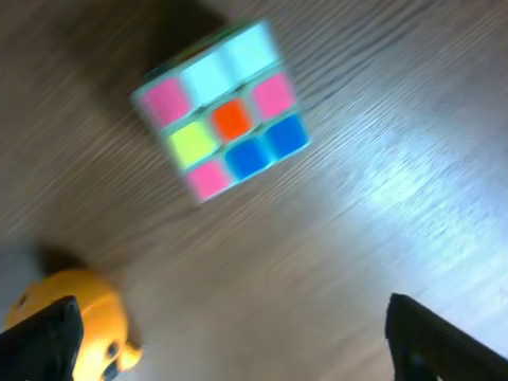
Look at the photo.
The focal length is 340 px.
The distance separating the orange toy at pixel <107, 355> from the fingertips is 13 cm.
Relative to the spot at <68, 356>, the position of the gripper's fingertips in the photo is higher.
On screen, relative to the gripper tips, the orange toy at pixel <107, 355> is lower.
